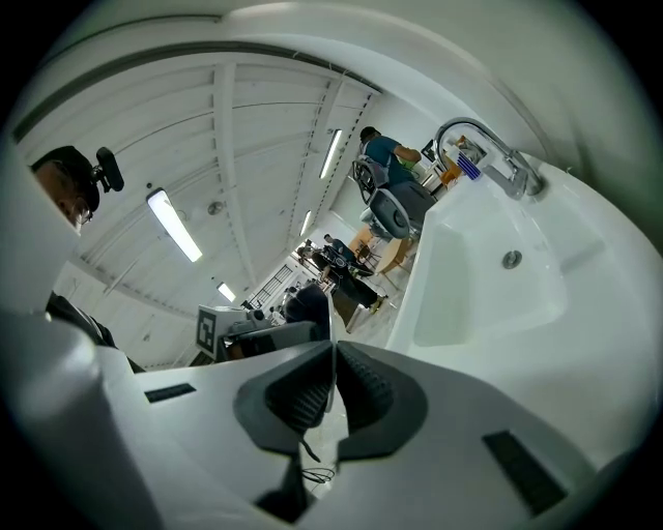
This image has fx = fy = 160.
[INFO] which farther the spot at (415, 293) vs the spot at (297, 234): spot at (297, 234)
[INFO] the spot at (257, 312) depth from viewpoint (metres): 0.24
[INFO] the spot at (280, 140) to the spot at (415, 293) straight line (metres): 3.08
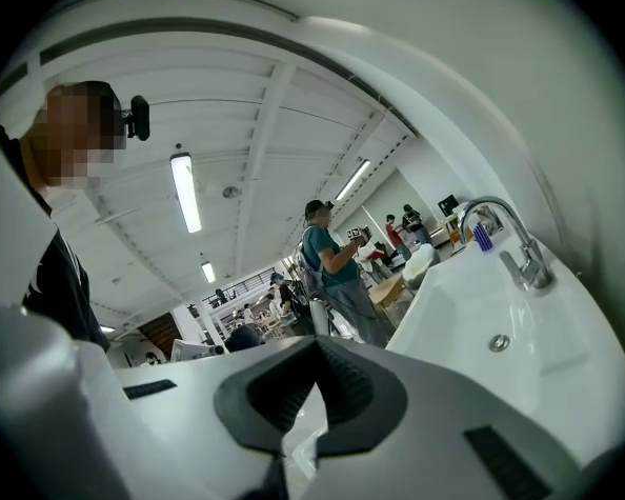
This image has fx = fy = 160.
[INFO] which farther the spot at (189, 292) vs the spot at (298, 166): spot at (189, 292)
[INFO] the spot at (444, 195) depth from viewpoint (metres): 3.22
[INFO] the spot at (189, 292) to the spot at (344, 118) straight line (metres): 5.78
